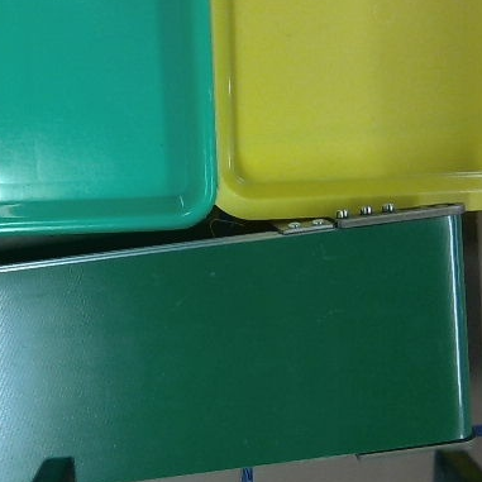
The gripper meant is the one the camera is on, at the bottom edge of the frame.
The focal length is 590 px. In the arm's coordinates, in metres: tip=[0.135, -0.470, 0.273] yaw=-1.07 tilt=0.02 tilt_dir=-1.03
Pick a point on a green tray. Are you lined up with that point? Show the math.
Green tray: at (20, 91)
Going straight down, the gripper lands at: (221, 310)
Gap right in the picture ≈ -0.133 m
Gap up in the picture ≈ 0.146 m
Picture right, in the arm's axes = (cos(yaw), sin(yaw)) = (cos(-1.07), sin(-1.07)) = (0.480, -0.877)
Picture up, in the arm's axes = (-sin(yaw), cos(yaw)) = (0.877, 0.480)
Move = gap right × picture right + gap up × picture up = -0.133 × (0.480, -0.877) + 0.146 × (0.877, 0.480) = (0.064, 0.187) m
Target = tip + move = (0.135, -0.470) + (0.064, 0.187) = (0.199, -0.283) m
Distance to move = √(0.064² + 0.187²) = 0.198 m
Lined up (within 0.02 m)? 0.198 ≥ 0.02, so no
